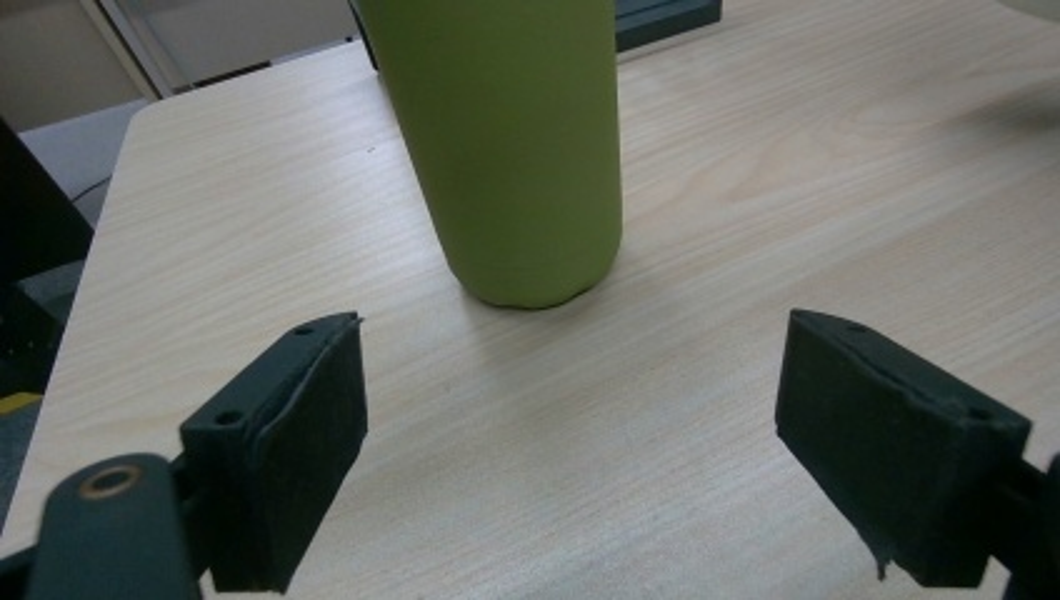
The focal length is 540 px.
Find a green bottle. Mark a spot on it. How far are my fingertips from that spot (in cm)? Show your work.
Where the fingertips would meet: pixel (576, 336), depth ≈ 11.4 cm
Green bottle: pixel (496, 66), depth ≈ 14.1 cm
Forward = object depth - fingertip depth = 14.1 - 11.4 = 2.7 cm
Right of the fingertips ≈ -1.8 cm
Down from the fingertips ≈ -6.9 cm
Straight-line distance = sqrt(forward^2 + right^2 + down^2) = sqrt(2.7^2 + (-1.8)^2 + (-6.9)^2) = 7.6 cm
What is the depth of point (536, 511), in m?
0.149
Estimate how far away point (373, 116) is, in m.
0.349
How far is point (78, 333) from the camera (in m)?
0.235
